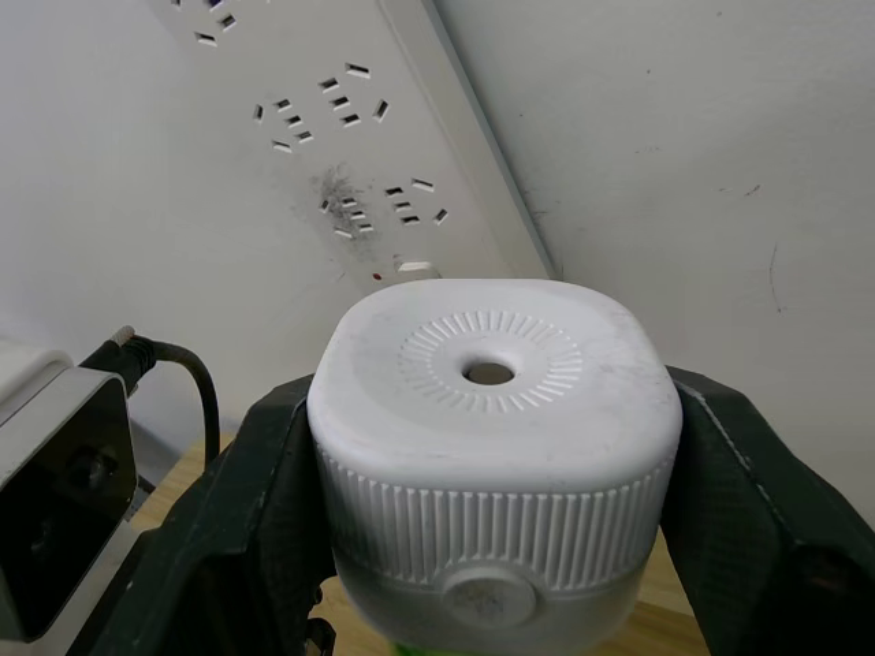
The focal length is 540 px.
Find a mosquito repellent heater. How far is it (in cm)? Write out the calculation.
Location: (496, 417)
Endpoints: (321, 468), (670, 468)
Size in pixels = 670 - 321 = 349 px
True size ≈ 4.6 cm
Distance from the camera = focal length * true size / size in pixels = 540 * 4.6 / 349 = 7.1 cm
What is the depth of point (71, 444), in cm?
10.7
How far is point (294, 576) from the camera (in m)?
0.07
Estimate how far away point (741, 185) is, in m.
0.16
